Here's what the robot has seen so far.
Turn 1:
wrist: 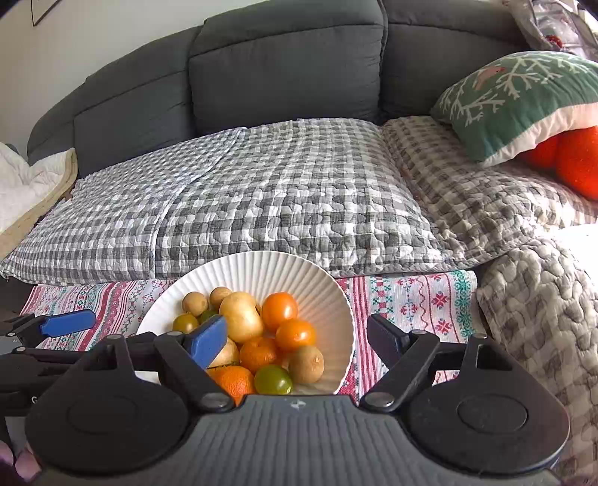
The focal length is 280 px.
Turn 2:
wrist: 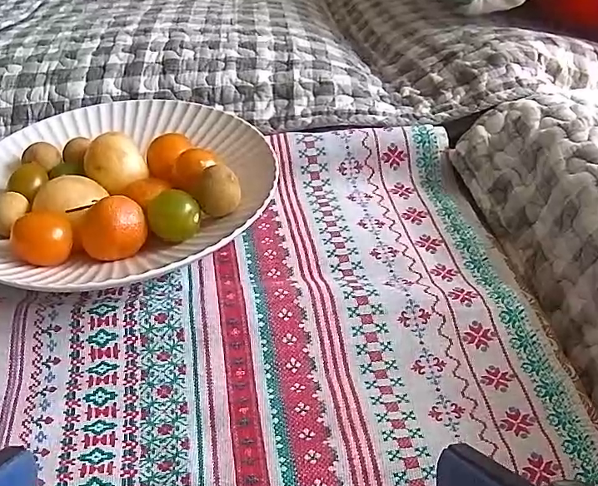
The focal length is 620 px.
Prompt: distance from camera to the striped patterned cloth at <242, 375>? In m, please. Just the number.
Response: 0.291

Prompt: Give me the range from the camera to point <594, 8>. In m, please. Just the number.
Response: 0.532

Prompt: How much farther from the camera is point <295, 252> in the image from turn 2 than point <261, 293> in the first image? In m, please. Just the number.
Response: 0.080

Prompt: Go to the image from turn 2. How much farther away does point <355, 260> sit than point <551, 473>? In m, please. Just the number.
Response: 0.117

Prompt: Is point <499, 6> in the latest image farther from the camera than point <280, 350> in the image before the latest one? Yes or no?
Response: Yes.

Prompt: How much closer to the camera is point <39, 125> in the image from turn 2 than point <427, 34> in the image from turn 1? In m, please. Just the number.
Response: 0.075

